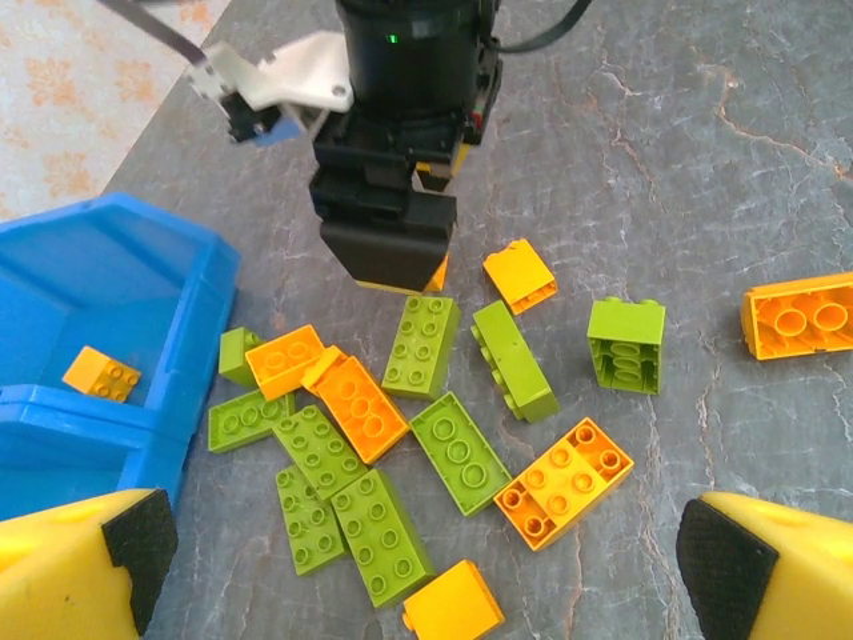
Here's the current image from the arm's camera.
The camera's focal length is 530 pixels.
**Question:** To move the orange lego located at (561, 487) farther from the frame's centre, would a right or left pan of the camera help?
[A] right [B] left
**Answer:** B

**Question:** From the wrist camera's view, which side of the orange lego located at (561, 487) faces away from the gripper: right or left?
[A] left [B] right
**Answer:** B

